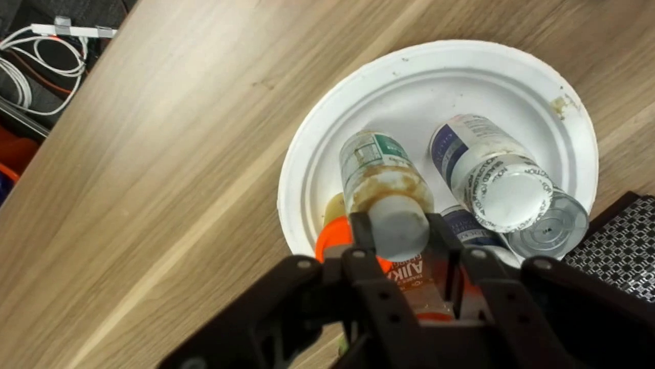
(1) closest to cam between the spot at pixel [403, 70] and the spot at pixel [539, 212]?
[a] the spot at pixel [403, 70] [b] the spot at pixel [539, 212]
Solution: b
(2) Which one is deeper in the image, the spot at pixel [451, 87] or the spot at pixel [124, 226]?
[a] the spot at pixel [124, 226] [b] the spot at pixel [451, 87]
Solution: a
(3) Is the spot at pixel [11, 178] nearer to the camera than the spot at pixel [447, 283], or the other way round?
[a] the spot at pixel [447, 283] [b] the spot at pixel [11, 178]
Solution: a
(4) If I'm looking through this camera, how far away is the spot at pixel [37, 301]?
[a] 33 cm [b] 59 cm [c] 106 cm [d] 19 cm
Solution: a
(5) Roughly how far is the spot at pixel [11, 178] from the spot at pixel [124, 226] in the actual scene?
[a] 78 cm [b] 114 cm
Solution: b
